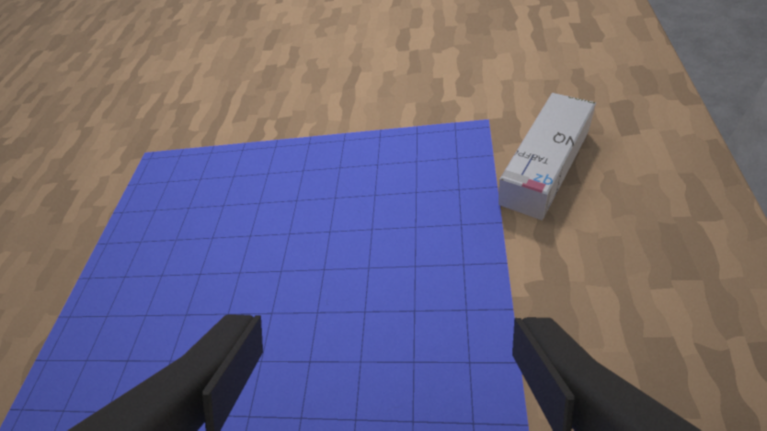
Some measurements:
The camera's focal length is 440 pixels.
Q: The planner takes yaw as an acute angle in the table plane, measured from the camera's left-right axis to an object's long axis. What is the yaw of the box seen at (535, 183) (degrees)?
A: 57
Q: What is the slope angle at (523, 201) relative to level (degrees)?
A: 90
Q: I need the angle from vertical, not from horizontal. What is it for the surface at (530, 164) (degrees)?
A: 90
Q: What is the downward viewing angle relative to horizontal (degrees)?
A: 52
